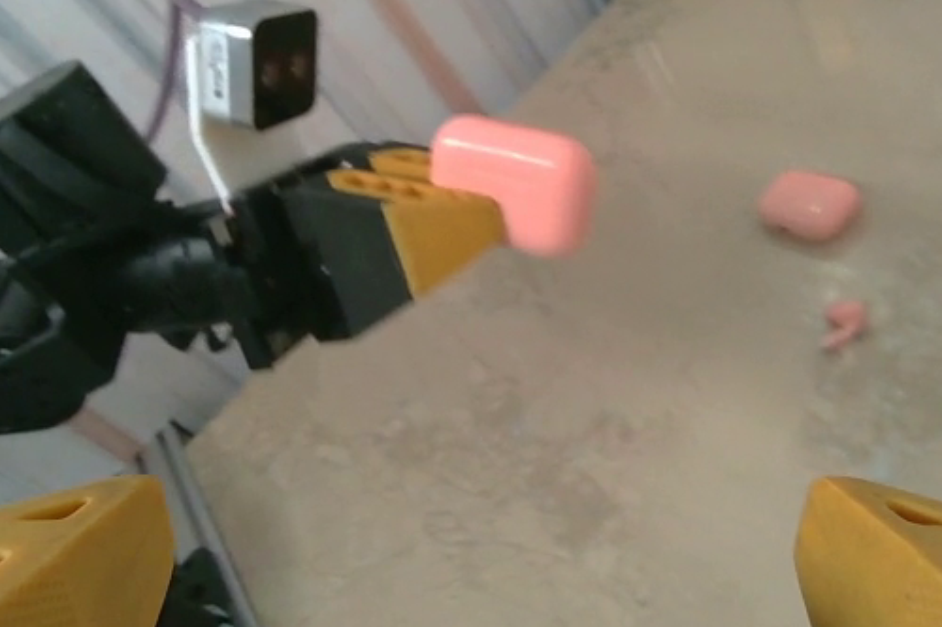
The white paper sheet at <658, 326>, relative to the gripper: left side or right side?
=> I'd need a view that shows the white paper sheet, and this one doesn't.
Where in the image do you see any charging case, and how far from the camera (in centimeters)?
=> <517, 183>, 25.2 centimetres
